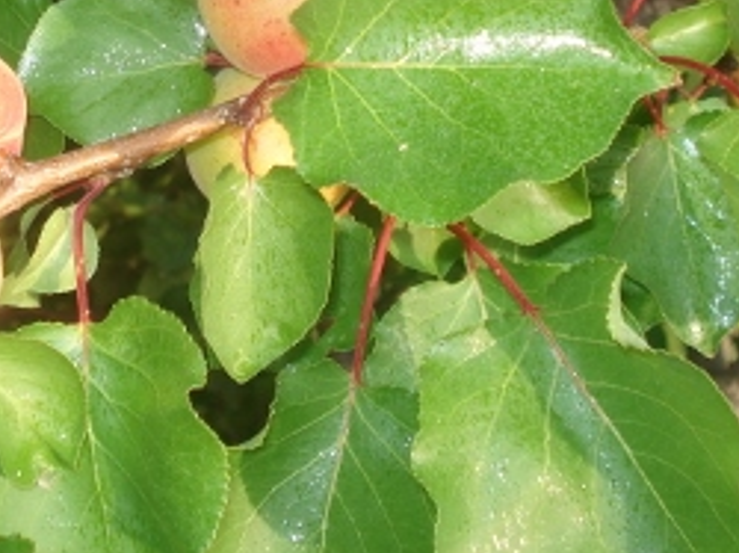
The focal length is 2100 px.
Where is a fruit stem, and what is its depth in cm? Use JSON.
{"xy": [370, 300], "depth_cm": 42.4}
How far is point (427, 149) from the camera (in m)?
0.380
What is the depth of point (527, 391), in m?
0.404
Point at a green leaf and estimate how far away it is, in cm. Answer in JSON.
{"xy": [456, 75], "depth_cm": 38.0}
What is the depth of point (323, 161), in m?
0.385
